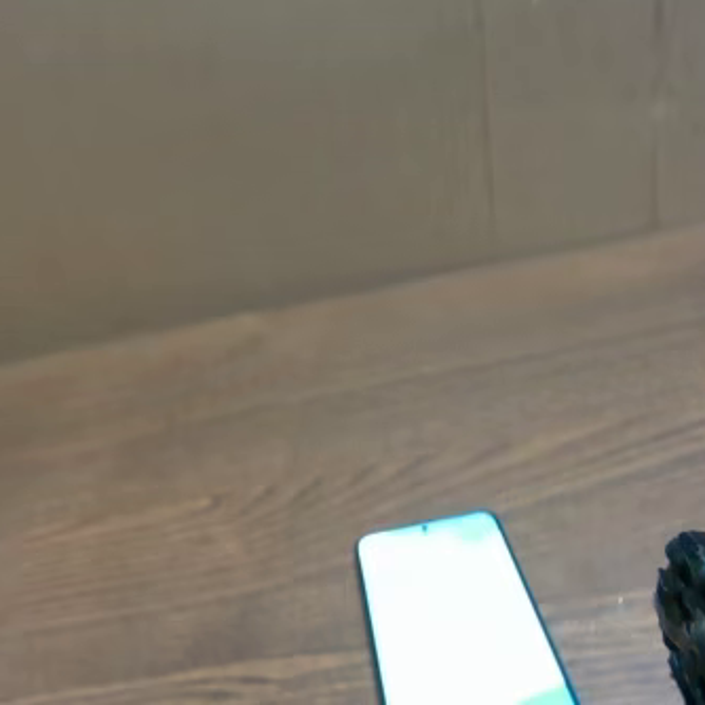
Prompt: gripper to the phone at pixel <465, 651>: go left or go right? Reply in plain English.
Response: Compared with the jaws, the phone at pixel <465, 651> is off to the right.

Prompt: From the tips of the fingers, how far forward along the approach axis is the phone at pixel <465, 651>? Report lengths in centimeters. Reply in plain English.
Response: For the fingertips to be even with the phone at pixel <465, 651>, the arm must advance 13.5 cm.

